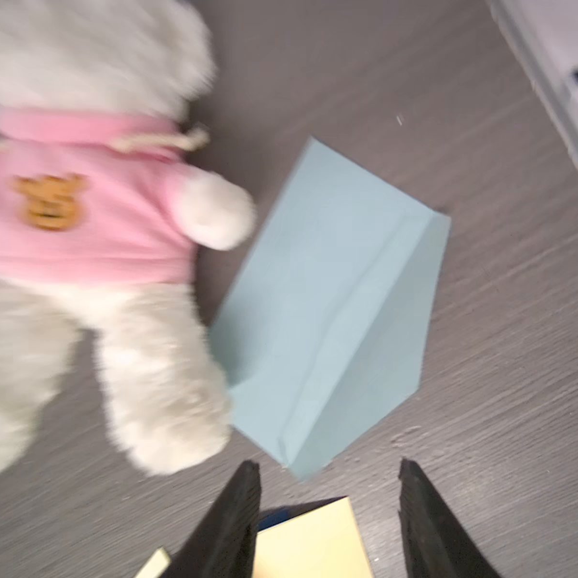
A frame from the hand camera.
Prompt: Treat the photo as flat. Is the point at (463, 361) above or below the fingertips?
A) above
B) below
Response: A) above

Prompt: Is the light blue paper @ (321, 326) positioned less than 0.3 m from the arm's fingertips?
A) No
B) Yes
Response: B) Yes

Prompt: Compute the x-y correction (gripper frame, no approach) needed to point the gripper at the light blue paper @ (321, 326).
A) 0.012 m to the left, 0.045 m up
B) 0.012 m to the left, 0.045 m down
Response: B) 0.012 m to the left, 0.045 m down

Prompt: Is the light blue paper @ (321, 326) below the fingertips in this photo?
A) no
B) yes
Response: A) no

